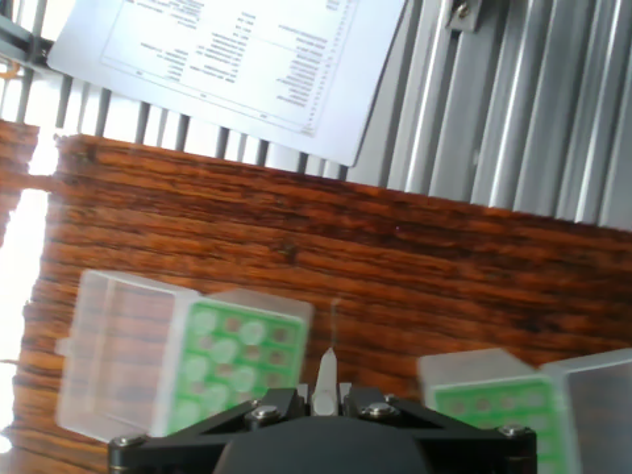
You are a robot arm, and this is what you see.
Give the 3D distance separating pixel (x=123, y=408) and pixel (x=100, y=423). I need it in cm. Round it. approximately 5cm
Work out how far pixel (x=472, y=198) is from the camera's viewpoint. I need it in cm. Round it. approximately 56cm
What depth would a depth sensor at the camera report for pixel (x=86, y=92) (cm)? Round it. approximately 59cm
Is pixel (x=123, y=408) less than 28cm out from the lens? no
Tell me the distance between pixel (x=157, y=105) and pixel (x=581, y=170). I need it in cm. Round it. approximately 41cm
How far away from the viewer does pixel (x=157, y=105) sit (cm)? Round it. approximately 58cm
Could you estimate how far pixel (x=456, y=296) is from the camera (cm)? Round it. approximately 56cm
